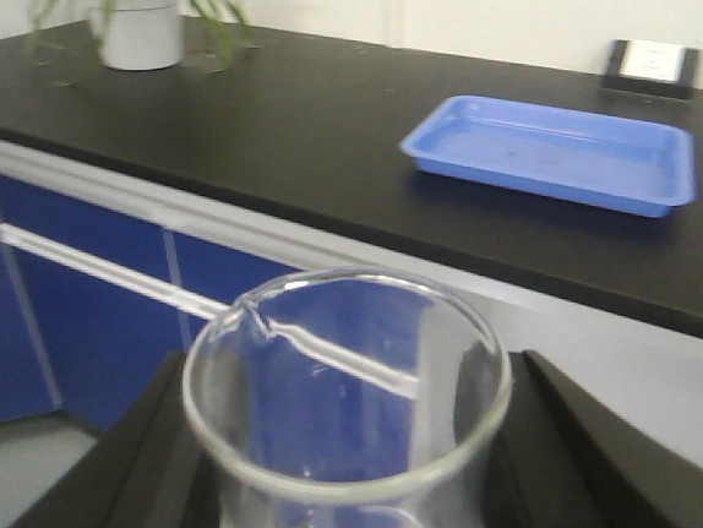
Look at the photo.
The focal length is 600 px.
checking depth order, the point at (x=603, y=298) or the point at (x=588, y=113) nearer the camera?
Answer:
the point at (x=603, y=298)
checking depth order, the point at (x=229, y=304) or the point at (x=11, y=395) nearer the camera?
Answer:
the point at (x=229, y=304)
checking depth order, the point at (x=619, y=25) or the point at (x=163, y=110) nearer the camera?
Answer:
the point at (x=163, y=110)
How much distance lies between the point at (x=229, y=304) and the point at (x=467, y=58), point to point?
Answer:
721 mm
If I drew a straight line from the point at (x=588, y=113) to the point at (x=603, y=298), how long would it be?
Answer:
490 mm
What's the distance from my viewpoint to the point at (x=467, y=58)?
Answer:
1218 mm
Any idea how far the point at (x=11, y=395) is from the point at (x=163, y=110)?
Answer:
686 mm
